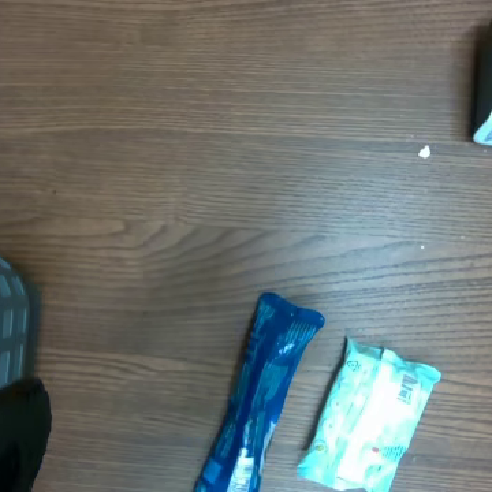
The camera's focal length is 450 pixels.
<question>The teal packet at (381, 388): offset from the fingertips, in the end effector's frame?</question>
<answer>3.5 in right; 7.8 in down; 8.3 in forward.</answer>
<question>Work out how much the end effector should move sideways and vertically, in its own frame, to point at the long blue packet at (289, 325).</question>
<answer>0.4 in right; 6.0 in down.</answer>
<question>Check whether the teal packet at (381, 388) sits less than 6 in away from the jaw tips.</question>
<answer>No.</answer>
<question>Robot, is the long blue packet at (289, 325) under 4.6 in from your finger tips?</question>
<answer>No.</answer>
